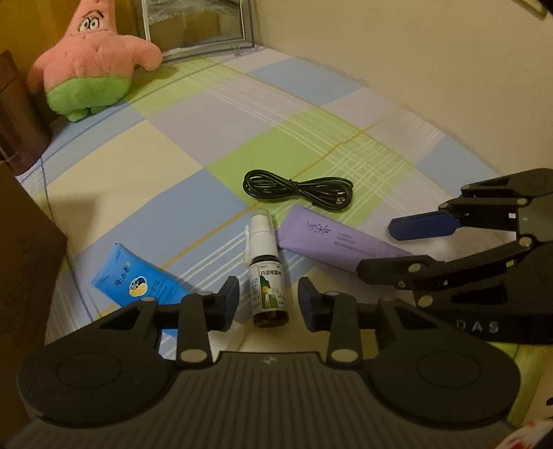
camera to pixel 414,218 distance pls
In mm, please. Roughly 156 mm
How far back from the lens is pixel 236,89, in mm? Roughly 337 mm
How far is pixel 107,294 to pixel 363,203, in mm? Roughly 239 mm
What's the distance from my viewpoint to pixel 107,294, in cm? Roughly 17.4 cm
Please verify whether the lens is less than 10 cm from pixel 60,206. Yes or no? No
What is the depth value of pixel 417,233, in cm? Roughly 15.7 cm
